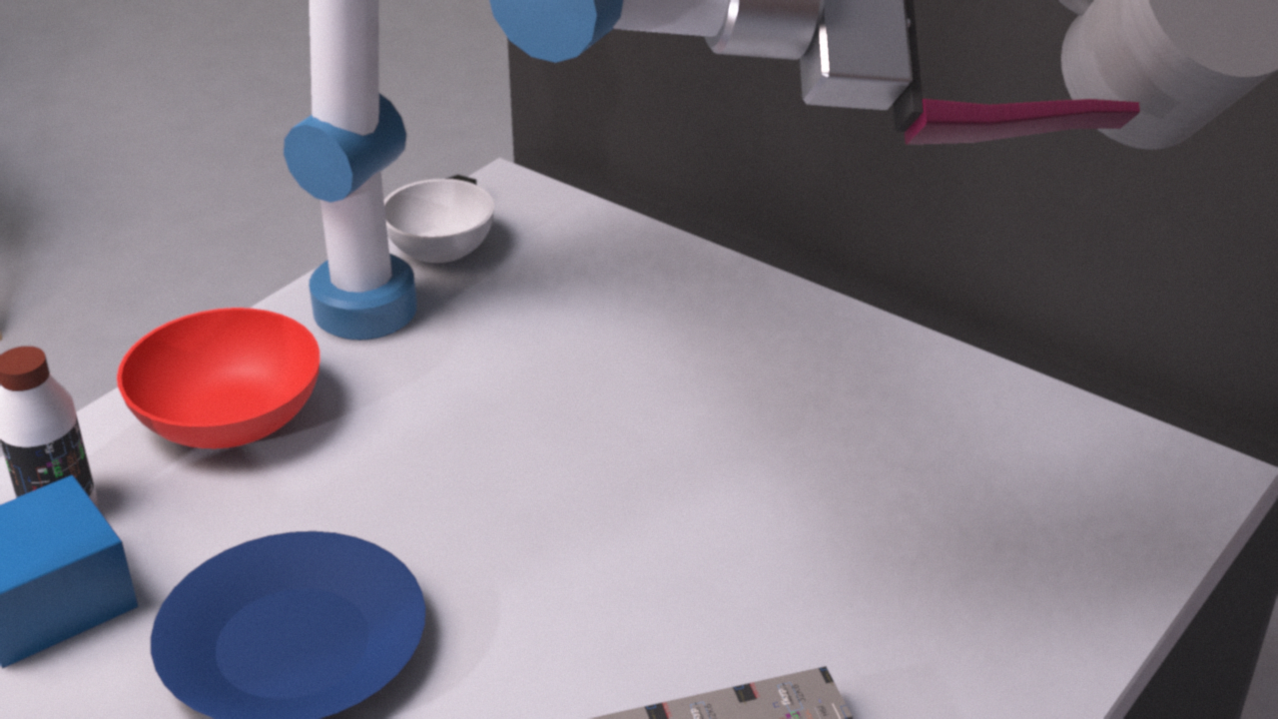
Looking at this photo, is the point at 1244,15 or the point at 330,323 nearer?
the point at 1244,15

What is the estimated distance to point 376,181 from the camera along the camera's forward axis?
4.015 feet

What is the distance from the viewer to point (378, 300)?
1257mm

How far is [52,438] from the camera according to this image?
3.489ft

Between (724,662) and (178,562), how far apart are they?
35.3 cm

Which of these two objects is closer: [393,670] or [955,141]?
[955,141]

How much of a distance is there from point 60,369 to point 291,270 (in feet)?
1.342

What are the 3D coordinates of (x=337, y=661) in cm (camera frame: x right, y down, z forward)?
(-17.7, 17.8, 100.6)

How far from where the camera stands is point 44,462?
1070 millimetres

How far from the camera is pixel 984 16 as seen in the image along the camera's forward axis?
1163mm

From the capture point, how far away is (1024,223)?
1.224 meters

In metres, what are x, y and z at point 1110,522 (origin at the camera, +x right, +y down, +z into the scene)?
(0.307, 0.106, 1.109)

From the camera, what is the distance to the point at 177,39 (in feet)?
11.467

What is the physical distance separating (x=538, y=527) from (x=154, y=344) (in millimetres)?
318

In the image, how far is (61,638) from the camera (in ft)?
3.355

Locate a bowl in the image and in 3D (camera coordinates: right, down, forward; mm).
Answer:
[438,219], at (-164, -115, 1395)

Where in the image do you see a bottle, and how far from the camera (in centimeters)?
(39,425), 105.5 centimeters

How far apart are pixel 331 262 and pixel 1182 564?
631 mm
